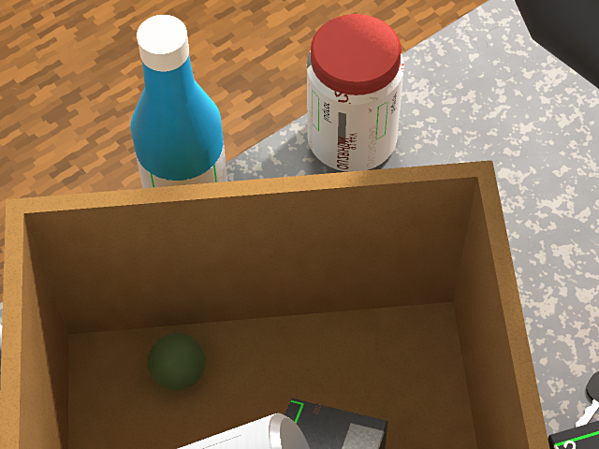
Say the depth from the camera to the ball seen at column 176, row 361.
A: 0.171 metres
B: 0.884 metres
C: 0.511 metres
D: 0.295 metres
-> B
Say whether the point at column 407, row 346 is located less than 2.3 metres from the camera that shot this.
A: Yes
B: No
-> A
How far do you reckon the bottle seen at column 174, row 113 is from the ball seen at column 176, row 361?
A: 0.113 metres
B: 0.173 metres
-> B
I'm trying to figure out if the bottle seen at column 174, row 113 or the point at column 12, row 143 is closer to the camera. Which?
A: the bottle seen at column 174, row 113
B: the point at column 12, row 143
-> A
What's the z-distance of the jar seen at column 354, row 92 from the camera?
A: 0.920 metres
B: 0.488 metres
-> A
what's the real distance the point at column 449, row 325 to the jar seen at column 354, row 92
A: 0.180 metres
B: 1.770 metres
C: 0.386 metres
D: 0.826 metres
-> A
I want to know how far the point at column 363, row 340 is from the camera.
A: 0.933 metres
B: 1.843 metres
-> A
